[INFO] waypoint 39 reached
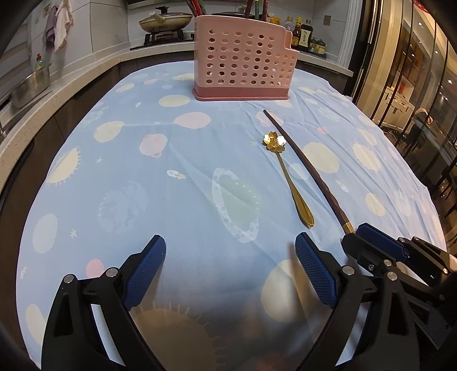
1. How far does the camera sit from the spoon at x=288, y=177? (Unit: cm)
16.8 centimetres
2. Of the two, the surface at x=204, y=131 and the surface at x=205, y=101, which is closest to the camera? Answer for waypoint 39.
The surface at x=204, y=131
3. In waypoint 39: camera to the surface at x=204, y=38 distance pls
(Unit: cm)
18.3 centimetres
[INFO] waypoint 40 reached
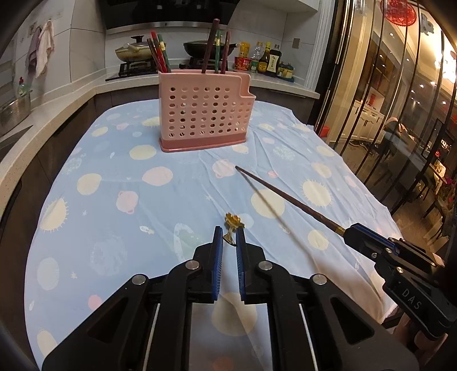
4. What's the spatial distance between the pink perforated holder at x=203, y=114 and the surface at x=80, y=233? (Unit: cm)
27.0 centimetres
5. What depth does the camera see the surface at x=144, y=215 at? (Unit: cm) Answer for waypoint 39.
12.8 centimetres
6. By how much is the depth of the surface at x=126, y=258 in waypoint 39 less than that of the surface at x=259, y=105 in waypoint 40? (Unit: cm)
49.0 centimetres
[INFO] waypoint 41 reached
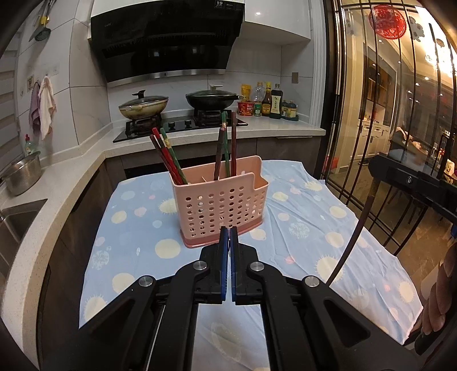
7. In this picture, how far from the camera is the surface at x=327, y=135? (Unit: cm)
105.5 centimetres
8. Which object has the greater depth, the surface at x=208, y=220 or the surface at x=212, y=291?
The surface at x=208, y=220
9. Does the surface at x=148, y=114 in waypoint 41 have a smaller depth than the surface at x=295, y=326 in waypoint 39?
No
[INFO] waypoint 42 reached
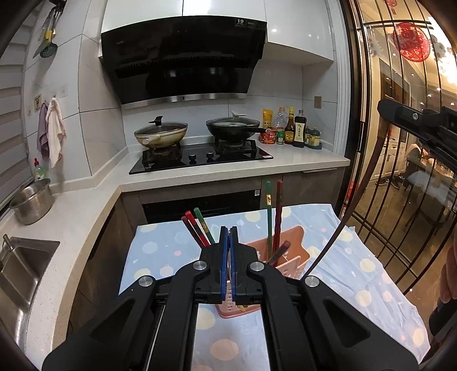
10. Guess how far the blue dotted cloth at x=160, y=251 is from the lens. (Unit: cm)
42.5 centimetres
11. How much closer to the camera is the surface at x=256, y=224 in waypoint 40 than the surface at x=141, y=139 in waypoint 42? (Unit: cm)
60.4 centimetres
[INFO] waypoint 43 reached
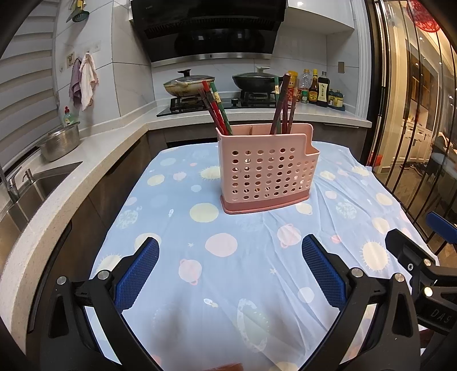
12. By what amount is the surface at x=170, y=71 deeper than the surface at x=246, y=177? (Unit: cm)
78.3 centimetres
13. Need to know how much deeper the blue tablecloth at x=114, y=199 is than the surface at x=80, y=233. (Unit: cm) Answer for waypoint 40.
5.0 centimetres
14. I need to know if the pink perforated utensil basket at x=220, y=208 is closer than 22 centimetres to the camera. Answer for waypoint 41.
No
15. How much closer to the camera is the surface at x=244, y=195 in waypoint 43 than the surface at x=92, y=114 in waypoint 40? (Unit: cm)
28.2 centimetres
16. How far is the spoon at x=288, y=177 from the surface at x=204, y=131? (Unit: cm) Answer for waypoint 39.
11.1 centimetres
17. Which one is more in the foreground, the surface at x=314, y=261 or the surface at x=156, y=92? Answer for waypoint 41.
The surface at x=314, y=261
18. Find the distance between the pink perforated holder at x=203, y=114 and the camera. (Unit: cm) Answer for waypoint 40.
28.8 centimetres
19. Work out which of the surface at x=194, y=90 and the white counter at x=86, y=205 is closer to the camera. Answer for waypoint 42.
The white counter at x=86, y=205
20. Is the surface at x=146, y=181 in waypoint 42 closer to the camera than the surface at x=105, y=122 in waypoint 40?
No
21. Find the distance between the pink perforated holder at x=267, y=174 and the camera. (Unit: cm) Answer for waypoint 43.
28.5 centimetres
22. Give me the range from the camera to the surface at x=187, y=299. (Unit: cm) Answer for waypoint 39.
9.3 centimetres
